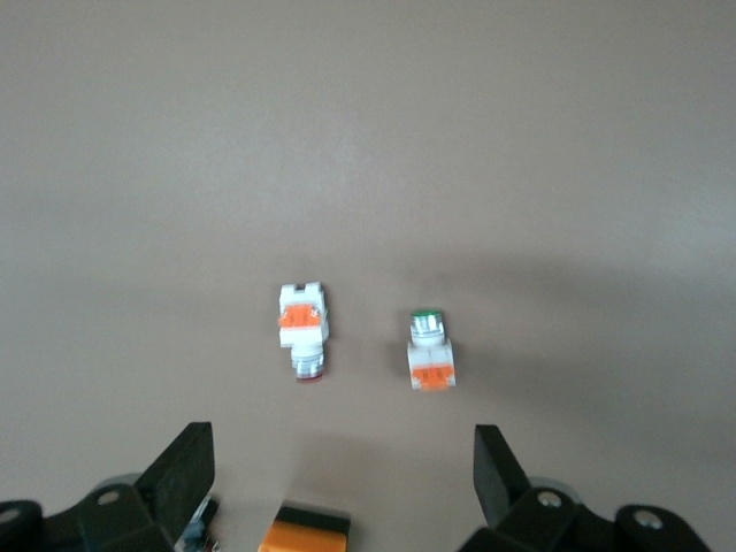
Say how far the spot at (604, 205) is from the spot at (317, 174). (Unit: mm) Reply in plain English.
My estimate is 243 millimetres.

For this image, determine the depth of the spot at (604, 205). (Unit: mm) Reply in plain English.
368 millimetres from the camera.

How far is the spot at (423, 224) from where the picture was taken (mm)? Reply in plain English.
The spot at (423, 224) sits about 386 millimetres away.

